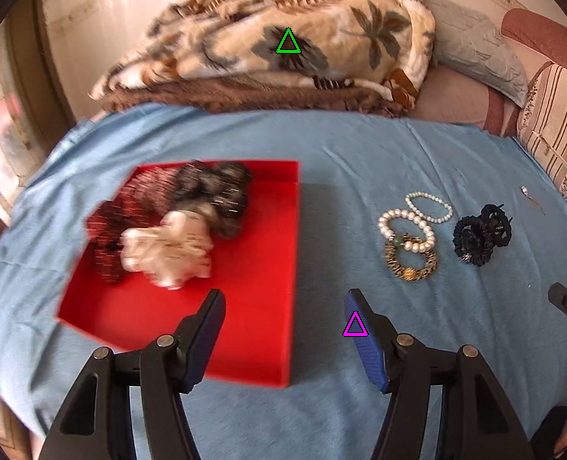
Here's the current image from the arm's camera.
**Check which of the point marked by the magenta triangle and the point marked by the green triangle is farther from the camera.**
The point marked by the green triangle

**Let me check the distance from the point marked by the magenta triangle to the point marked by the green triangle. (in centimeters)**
Around 46.2cm

